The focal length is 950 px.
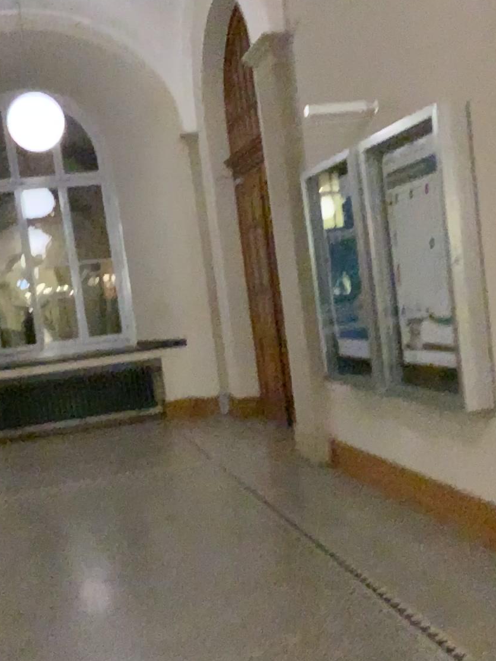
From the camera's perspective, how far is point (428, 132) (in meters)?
4.74

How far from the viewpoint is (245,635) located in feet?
13.2

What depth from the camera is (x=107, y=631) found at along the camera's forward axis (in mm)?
4253

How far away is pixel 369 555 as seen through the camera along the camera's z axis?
4.93 meters

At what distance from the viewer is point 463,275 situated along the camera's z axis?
469 cm

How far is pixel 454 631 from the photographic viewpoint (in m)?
3.76
